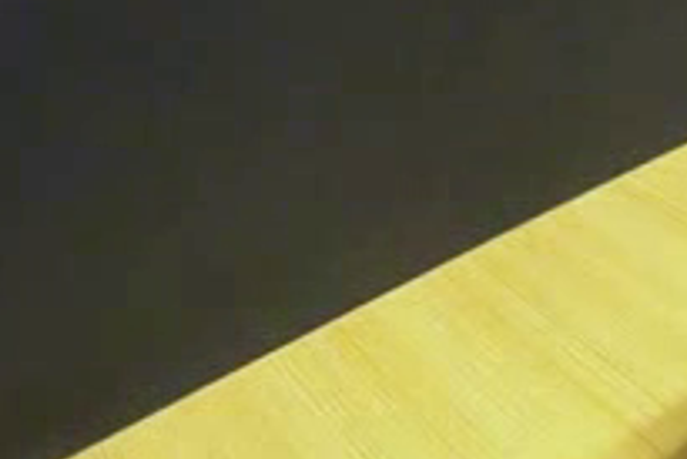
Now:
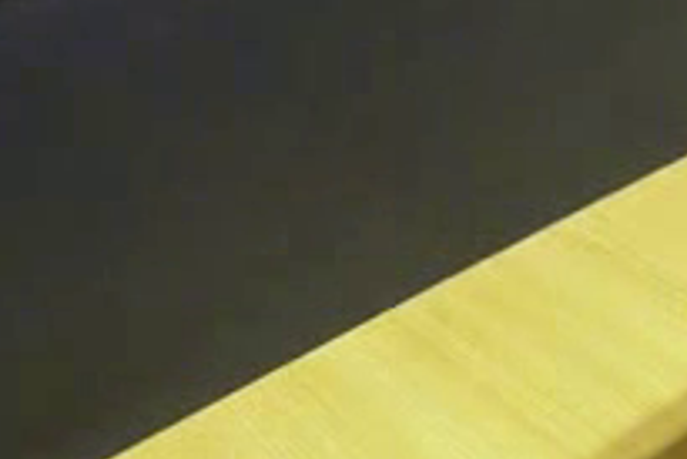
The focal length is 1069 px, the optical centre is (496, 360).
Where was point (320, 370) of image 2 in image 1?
[368, 330]
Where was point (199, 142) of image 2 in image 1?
[240, 92]
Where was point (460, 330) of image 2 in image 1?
[516, 291]
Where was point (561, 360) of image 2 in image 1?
[620, 324]
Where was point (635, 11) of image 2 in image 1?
out of view
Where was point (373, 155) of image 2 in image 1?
[426, 108]
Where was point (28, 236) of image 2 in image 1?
[59, 190]
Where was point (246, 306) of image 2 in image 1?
[291, 263]
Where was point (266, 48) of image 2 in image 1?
out of view
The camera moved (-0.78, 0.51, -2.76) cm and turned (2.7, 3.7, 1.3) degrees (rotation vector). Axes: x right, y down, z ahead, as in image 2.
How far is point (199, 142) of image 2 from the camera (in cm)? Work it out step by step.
Same point in image 1: (240, 92)
Lens distortion: too large to triangulate
Depth: about 51.0 cm
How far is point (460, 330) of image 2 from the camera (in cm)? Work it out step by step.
Same point in image 1: (516, 291)
Lens distortion: too large to triangulate
Depth: about 67.7 cm
